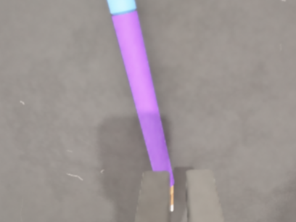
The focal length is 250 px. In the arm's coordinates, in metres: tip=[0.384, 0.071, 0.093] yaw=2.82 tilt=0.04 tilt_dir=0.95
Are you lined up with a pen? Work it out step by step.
Pen: pixel (138, 70)
Going straight down, the gripper lands at: (177, 145)
Error right in the picture ≈ -0.015 m
Error up in the picture ≈ 0.040 m
Picture right, in the arm's axes = (cos(yaw), sin(yaw)) = (cos(2.82), sin(2.82)) = (-0.949, 0.316)
Picture up, in the arm's axes = (-sin(yaw), cos(yaw)) = (-0.316, -0.949)
Move = error right × picture right + error up × picture up = -0.015 × (-0.949, 0.316) + 0.040 × (-0.316, -0.949) = (0.002, -0.043) m
New position = tip + move = (0.384, 0.071) + (0.002, -0.043) = (0.386, 0.028) m
Length of the move = √(0.002² + (-0.043)²) = 0.043 m
Lined up (within 0.02 m)? 0.043 ≥ 0.02, so no
